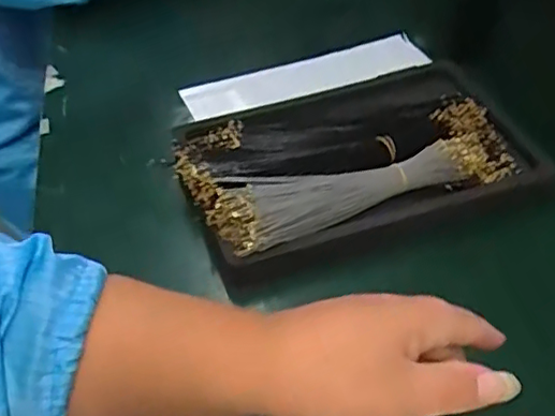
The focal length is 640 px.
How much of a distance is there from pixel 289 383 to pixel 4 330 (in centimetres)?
12.0

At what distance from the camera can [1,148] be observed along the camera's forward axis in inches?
32.18

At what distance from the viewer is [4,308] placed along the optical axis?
263 millimetres

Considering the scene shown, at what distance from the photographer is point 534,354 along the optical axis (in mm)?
576

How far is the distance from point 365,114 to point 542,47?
25.3cm

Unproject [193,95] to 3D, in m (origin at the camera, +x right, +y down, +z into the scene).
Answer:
(-0.074, -0.099, 0.570)

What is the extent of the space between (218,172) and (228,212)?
0.045m

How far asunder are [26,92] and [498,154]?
583 millimetres

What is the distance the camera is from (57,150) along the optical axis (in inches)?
19.37

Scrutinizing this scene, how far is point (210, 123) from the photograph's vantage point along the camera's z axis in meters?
0.510

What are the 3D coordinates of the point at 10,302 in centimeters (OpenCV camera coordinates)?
(-11.1, 3.9, 26.3)

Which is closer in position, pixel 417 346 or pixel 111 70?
pixel 417 346

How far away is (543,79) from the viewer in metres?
0.685

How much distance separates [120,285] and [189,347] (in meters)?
0.057

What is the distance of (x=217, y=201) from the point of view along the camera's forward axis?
1.397 feet

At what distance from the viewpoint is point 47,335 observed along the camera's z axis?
0.262 m

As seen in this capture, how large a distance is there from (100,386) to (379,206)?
234mm

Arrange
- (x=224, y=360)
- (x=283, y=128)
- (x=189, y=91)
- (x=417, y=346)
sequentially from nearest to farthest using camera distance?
(x=224, y=360) < (x=417, y=346) < (x=283, y=128) < (x=189, y=91)

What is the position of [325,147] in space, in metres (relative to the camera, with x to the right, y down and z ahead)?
(0.036, -0.045, 0.477)

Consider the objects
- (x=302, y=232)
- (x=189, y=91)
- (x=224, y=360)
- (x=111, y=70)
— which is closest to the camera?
(x=224, y=360)

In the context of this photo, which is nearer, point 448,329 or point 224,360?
point 224,360

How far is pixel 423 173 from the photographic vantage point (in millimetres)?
453

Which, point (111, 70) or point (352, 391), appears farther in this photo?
point (111, 70)
